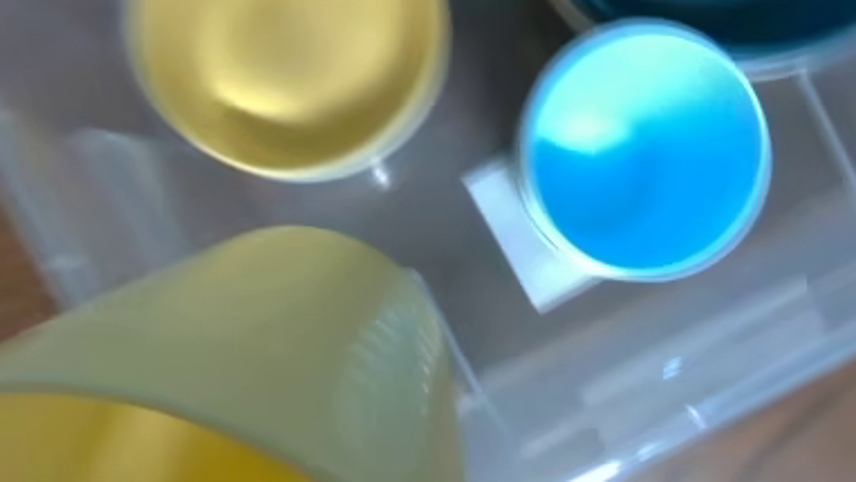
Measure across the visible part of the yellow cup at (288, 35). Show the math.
True size: about 12.3 cm
Edges: (128, 35), (447, 35)
Size in the image = 447 - 128 = 319 px
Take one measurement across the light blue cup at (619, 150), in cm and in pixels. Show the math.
True size: about 7.7 cm
Edges: (520, 150), (769, 150)
Size in the image = 769 - 520 = 249 px
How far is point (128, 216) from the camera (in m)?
0.263
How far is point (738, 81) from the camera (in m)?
0.224
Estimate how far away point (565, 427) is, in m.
0.358
